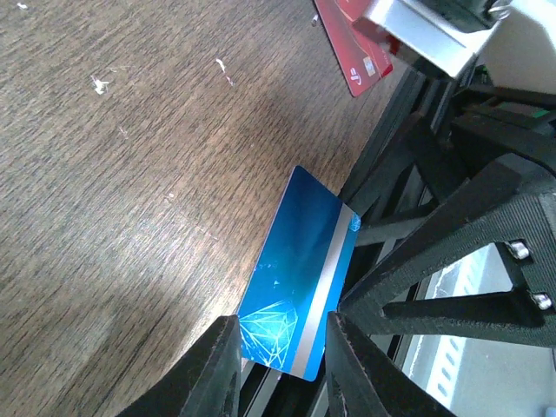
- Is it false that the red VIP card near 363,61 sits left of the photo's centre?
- Yes
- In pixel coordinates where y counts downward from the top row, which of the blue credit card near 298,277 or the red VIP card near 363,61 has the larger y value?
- The blue credit card
